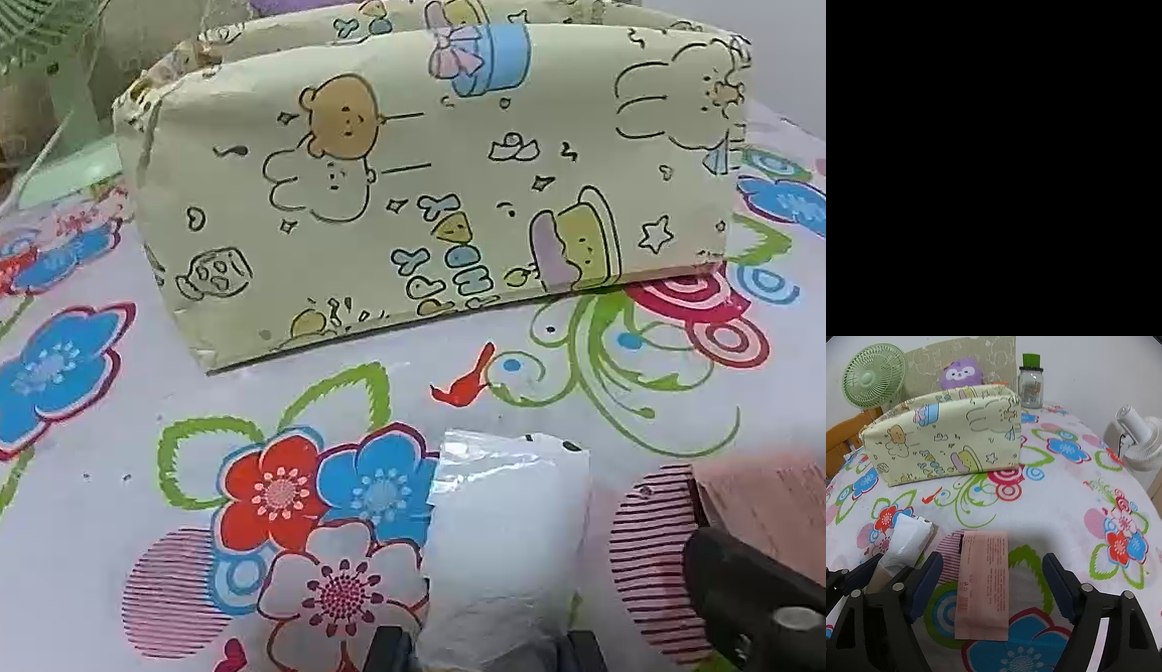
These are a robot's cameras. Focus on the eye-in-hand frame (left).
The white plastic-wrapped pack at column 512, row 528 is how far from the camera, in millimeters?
118 millimeters.
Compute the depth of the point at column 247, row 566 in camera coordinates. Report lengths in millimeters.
143 millimeters.
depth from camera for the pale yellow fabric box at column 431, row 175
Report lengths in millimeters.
175 millimeters.
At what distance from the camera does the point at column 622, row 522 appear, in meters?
0.140 meters.
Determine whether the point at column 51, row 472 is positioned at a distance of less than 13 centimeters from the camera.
No.
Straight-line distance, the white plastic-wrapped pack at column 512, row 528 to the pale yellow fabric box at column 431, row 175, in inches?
4.1 inches.
